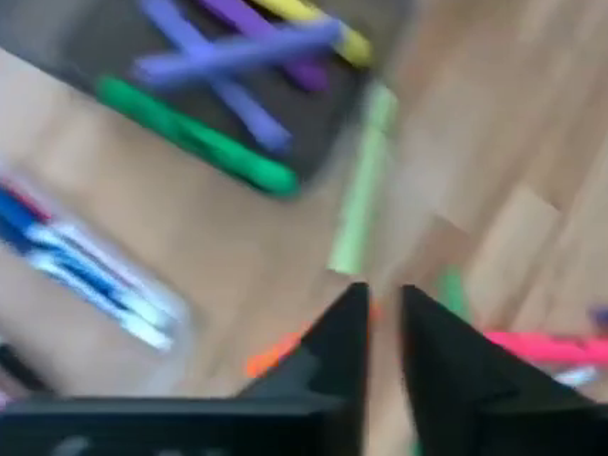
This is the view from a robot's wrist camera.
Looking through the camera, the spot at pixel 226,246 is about 11.4 in away.
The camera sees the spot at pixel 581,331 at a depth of 11.5 in.
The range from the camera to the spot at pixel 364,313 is 3.4 in.
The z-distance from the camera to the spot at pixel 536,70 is 11.9 in.
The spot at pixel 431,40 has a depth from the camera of 11.9 in.
